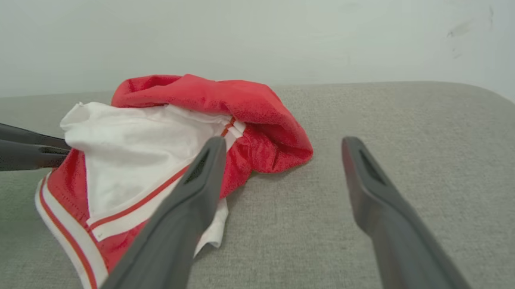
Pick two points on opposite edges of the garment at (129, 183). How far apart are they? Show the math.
True size ~ 18.4 cm
Edges: (46, 224), (285, 108)
Size in the image = sqrt((285 - 46)**2 + (224 - 108)**2) = 266 px
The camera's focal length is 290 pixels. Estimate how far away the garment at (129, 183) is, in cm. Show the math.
Depth = focal length * true size / size in the image = 290 * 18.4 / 266 = 20.1 cm
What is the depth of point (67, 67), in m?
0.57
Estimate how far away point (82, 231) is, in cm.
18.5
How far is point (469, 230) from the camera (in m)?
0.20
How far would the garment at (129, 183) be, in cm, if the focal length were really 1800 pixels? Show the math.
Depth = focal length * true size / size in the image = 1800 * 18.4 / 266 = 124.5 cm
